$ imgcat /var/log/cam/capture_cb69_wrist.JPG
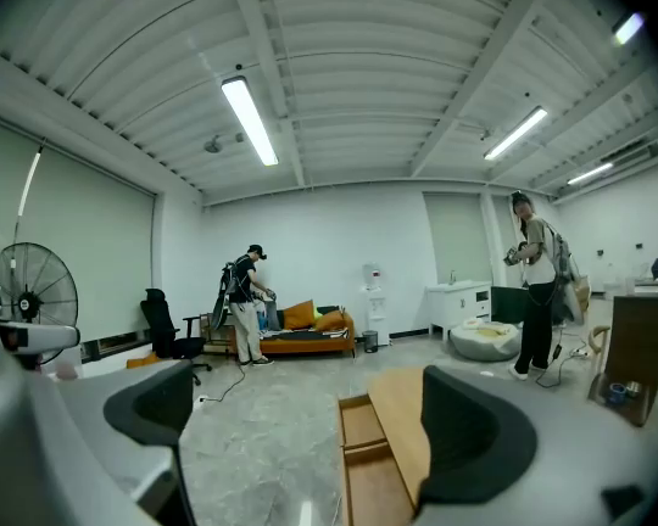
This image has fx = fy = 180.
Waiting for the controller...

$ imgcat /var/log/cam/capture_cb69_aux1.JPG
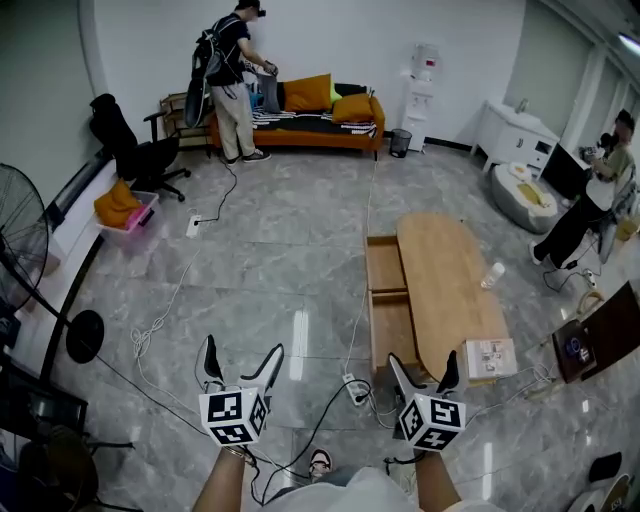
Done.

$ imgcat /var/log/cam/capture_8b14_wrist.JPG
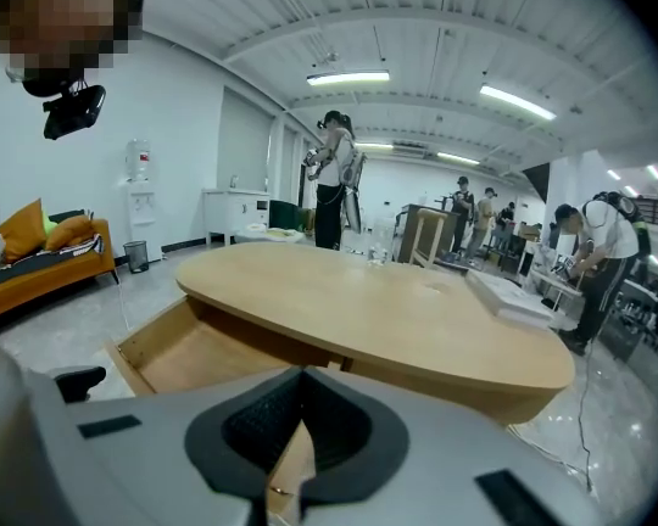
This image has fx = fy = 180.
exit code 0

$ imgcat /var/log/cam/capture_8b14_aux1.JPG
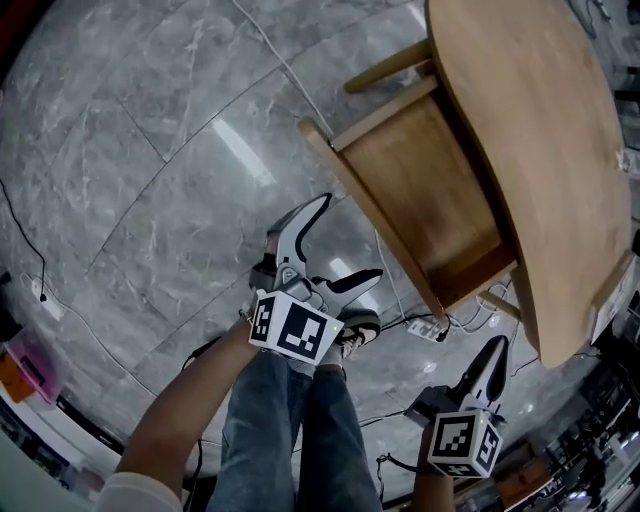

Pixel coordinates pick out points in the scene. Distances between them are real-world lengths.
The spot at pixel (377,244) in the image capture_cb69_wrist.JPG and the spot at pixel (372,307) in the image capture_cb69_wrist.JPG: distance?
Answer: Approx. 1.06 m
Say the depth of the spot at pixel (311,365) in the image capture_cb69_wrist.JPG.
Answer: Approx. 2.11 m
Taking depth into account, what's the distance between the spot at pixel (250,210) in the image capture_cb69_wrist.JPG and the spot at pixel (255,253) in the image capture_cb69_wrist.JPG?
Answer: Approx. 1.15 m
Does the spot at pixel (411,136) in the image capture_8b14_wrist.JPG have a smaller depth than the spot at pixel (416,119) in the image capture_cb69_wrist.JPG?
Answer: No
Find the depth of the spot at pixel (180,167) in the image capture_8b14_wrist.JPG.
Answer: Approx. 1.74 m
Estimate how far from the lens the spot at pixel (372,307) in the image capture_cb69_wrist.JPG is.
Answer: Approx. 2.70 m
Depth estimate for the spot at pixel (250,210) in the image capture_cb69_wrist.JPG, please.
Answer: Approx. 3.08 m
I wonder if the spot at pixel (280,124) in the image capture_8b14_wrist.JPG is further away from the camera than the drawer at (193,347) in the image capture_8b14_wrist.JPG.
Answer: Yes
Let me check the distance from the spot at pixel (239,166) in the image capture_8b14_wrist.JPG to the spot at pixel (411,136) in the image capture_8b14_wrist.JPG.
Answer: Approx. 4.18 m
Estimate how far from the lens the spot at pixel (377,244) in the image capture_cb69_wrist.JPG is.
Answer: Approx. 3.07 m
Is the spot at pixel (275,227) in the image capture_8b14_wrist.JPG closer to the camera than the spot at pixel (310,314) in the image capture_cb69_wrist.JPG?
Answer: No
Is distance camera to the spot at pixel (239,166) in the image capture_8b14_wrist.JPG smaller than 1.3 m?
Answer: No
